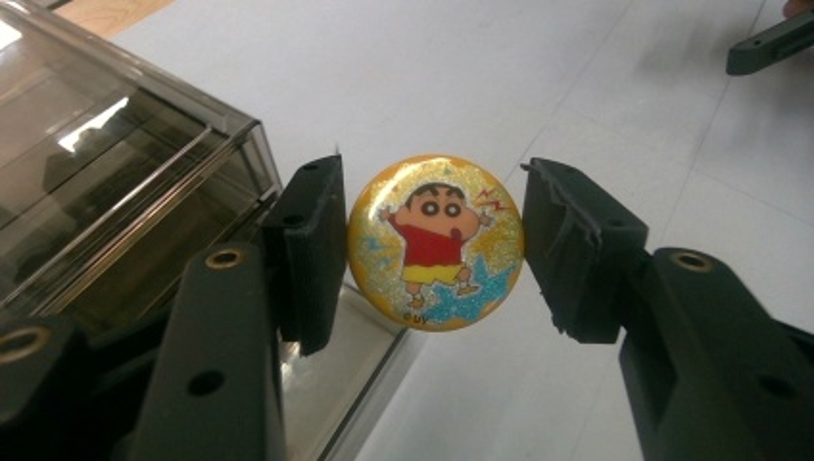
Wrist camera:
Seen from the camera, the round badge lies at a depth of 3.6 in.
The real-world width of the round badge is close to 1.5 in.
